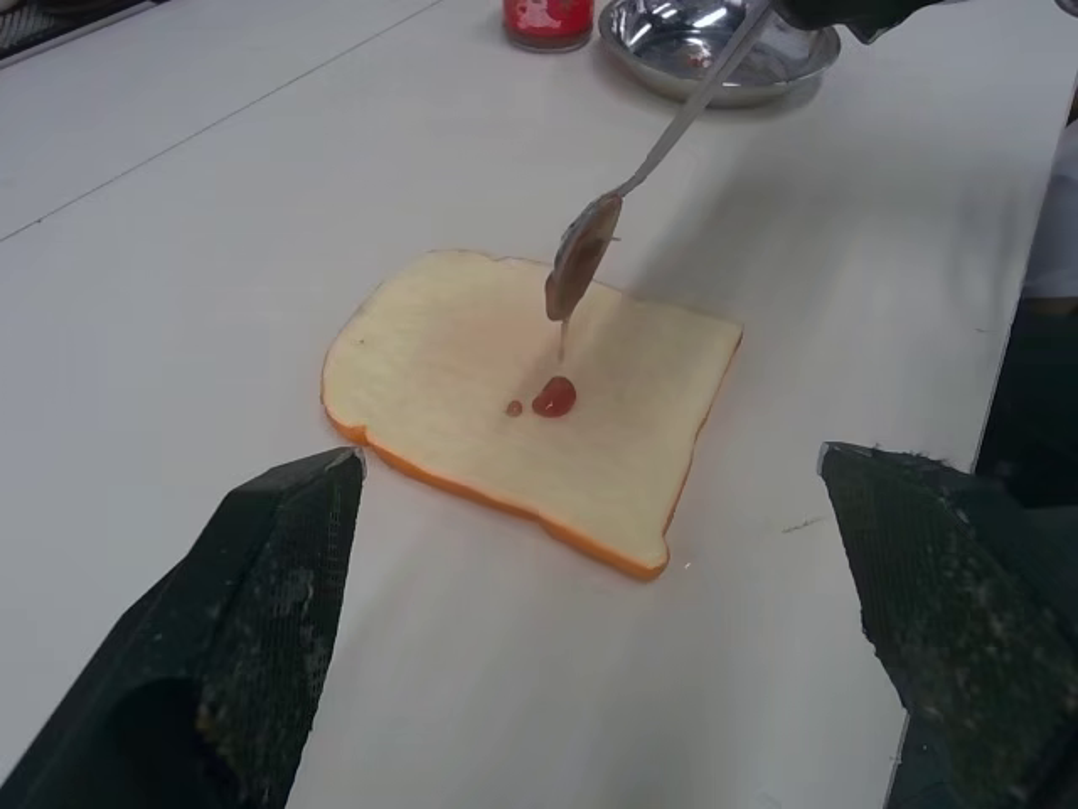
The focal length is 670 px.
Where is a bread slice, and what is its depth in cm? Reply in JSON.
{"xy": [455, 341], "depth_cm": 24.5}
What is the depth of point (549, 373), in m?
0.237
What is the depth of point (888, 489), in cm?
8.3
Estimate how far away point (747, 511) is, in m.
0.213
